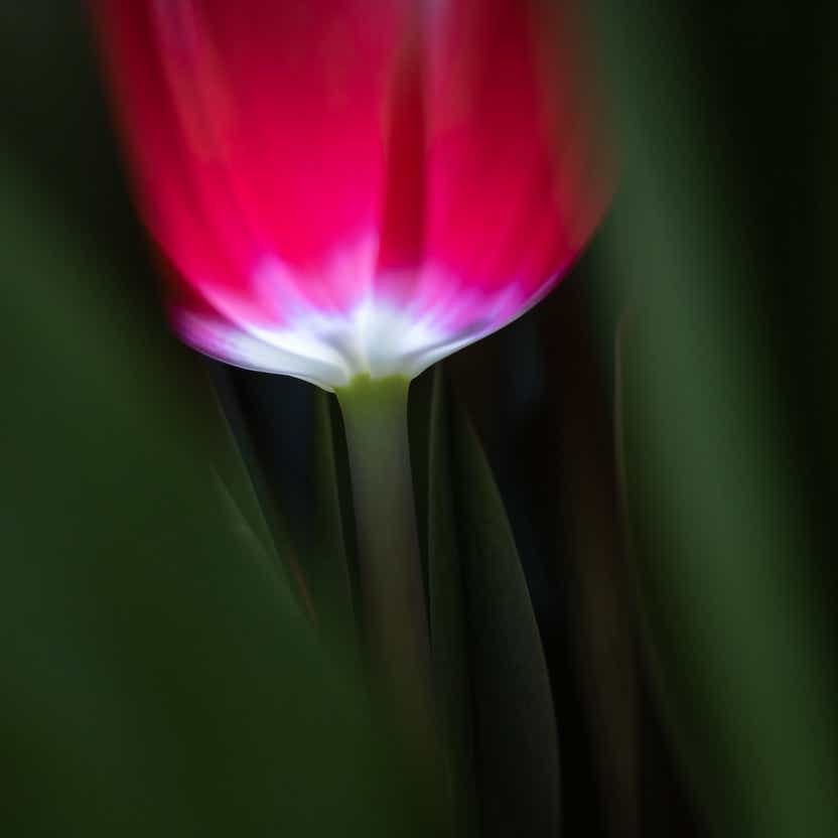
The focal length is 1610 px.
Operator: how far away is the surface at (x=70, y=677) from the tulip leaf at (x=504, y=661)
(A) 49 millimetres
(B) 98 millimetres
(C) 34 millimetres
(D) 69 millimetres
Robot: (D)
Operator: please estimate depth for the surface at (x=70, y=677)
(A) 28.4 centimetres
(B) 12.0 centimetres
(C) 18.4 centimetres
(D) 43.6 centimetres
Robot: (B)
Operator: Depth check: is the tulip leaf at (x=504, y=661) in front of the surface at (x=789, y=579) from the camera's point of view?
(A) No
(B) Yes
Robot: (A)
